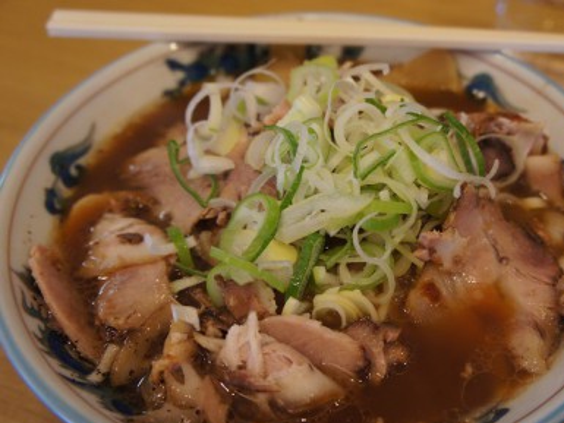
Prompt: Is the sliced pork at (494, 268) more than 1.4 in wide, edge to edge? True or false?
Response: true

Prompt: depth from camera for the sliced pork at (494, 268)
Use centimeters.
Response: The sliced pork at (494, 268) sits about 27 cm away.

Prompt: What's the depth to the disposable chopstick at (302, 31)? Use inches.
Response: The disposable chopstick at (302, 31) sits about 14 in away.

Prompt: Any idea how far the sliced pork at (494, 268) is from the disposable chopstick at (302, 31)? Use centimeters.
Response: Just about 13 cm.

